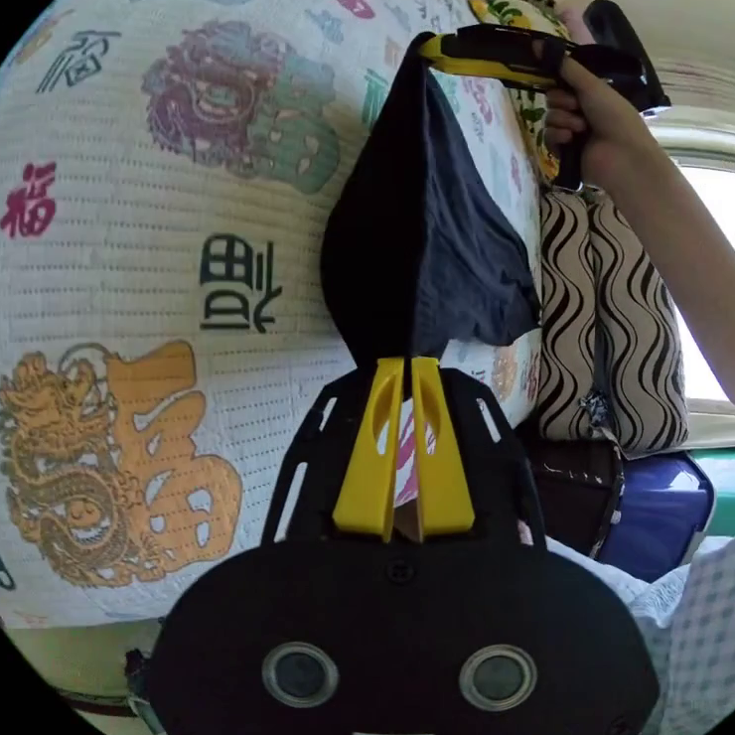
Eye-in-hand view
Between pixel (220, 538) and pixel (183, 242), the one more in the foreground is pixel (183, 242).
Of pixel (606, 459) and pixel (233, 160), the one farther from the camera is pixel (606, 459).
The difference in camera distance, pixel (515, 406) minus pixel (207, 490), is 60 centimeters.
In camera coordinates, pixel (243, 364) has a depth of 22 centimeters.
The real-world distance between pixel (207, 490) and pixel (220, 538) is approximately 5 centimeters.
